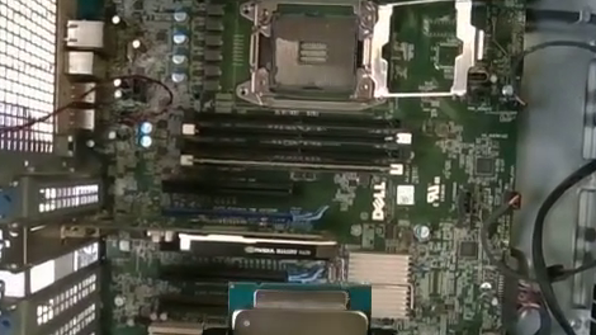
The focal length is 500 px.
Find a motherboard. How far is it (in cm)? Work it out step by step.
Position in the image: (315, 104)
Endpoints: (95, 144), (514, 144)
Size in pixels = 514 - 95 = 419 px
True size ≈ 29.1 cm
Depth = focal length * true size / size in pixels = 500 * 29.1 / 419 = 34.7 cm
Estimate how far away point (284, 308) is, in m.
0.16
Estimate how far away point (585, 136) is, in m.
0.36
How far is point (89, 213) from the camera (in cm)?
32.9
